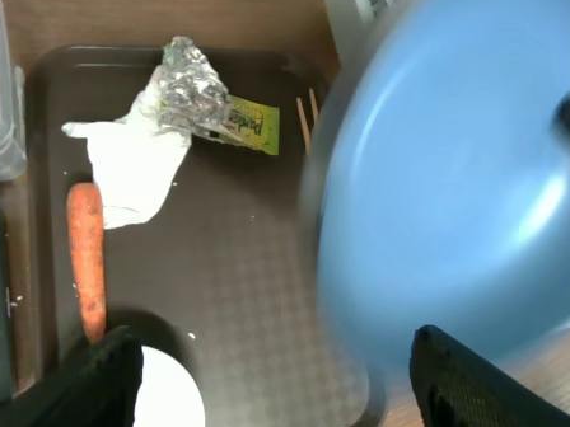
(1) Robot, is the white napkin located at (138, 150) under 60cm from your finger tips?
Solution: Yep
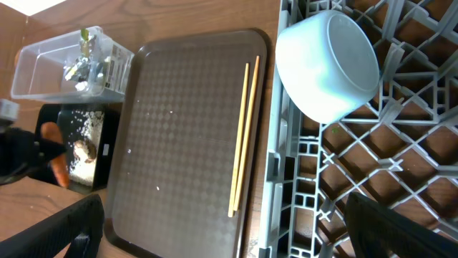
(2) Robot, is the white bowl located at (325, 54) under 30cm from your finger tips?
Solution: Yep
